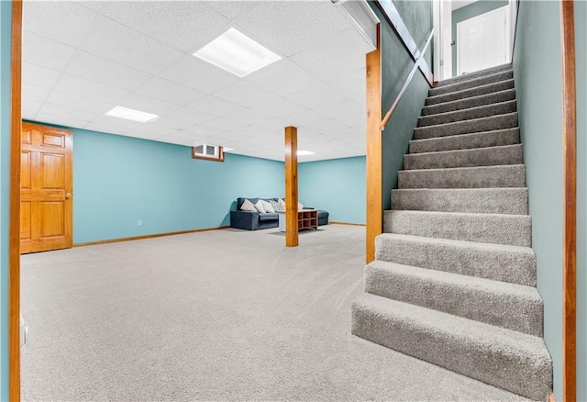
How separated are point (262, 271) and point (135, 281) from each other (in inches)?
57.0

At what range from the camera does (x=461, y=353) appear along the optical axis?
1.43 m

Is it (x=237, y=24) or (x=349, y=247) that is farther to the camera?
(x=349, y=247)

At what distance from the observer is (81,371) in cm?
149

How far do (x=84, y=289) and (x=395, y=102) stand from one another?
3582mm

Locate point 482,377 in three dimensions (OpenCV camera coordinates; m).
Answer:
(0.96, 0.90, 1.38)

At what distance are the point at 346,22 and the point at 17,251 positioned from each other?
96.1 inches

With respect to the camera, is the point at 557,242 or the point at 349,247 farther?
the point at 349,247

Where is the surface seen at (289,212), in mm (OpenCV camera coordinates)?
(-80, 222, 5250)

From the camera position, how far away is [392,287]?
1.90 metres

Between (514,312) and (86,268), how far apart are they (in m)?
4.48

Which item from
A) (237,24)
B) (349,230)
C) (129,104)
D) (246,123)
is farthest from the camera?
(349,230)

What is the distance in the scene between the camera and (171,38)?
2.30m

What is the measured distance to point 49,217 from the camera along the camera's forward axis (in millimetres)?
4707

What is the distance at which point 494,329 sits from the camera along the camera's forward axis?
1489mm

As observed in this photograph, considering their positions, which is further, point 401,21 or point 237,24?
point 401,21

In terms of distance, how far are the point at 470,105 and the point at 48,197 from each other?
262 inches

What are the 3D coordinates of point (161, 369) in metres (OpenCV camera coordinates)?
(-0.73, 0.93, 1.51)

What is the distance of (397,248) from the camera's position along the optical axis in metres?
2.11

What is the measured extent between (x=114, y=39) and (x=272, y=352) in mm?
2769

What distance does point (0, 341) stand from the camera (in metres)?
0.67

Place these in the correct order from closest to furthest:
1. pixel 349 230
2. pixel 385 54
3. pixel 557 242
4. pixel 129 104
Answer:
pixel 557 242 < pixel 385 54 < pixel 129 104 < pixel 349 230

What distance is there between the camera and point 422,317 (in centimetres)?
164
